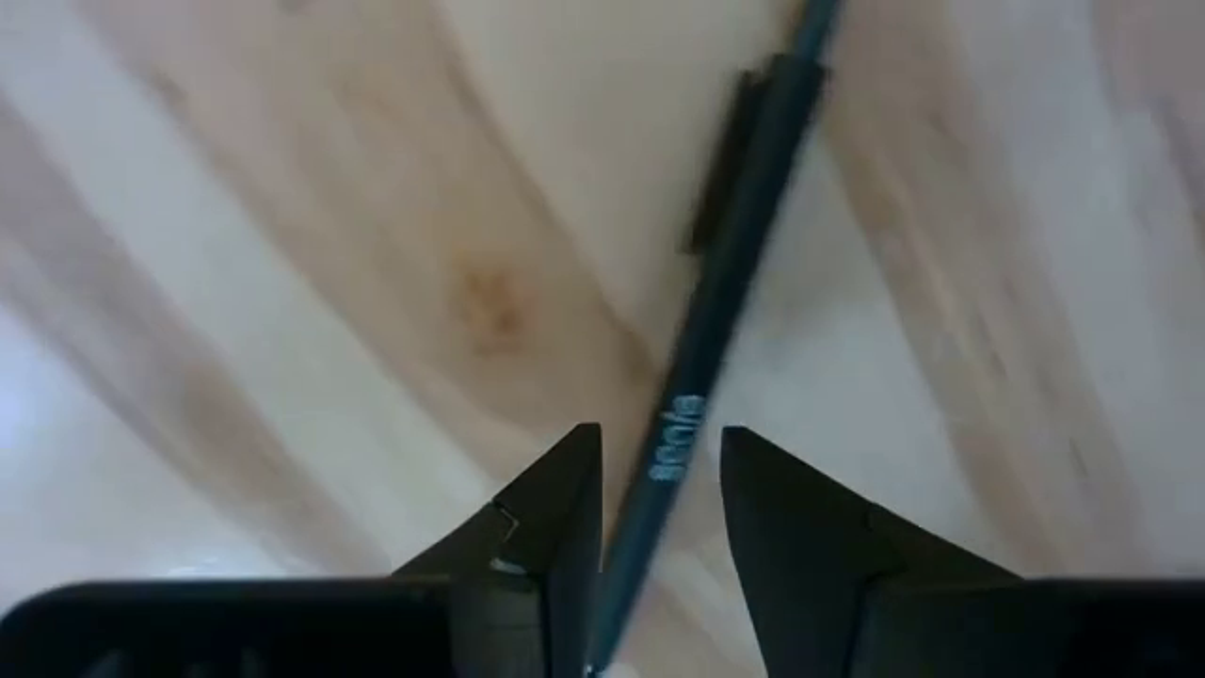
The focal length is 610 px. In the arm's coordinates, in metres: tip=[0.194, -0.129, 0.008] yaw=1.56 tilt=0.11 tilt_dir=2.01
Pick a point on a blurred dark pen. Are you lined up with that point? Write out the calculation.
Blurred dark pen: pixel (706, 368)
Spot straight below the gripper: (657, 434)
Offset right in the picture ~ 0.009 m
Offset up in the picture ~ 0.013 m
Picture right, in the arm's axes = (cos(yaw), sin(yaw)) = (cos(1.56), sin(1.56)) = (0.011, 1.000)
Picture up, in the arm's axes = (-sin(yaw), cos(yaw)) = (-1.000, 0.011)
Move = offset right * picture right + offset up * picture up = 0.009 * (0.011, 1.000) + 0.013 * (-1.000, 0.011) = (-0.013, 0.009) m
Target = tip + move = (0.194, -0.129) + (-0.013, 0.009) = (0.181, -0.120) m
Distance to move = sqrt((-0.013)**2 + 0.009**2) = 0.016 m
Lined up (within 0.02 m)? 0.016 < 0.02, so yes
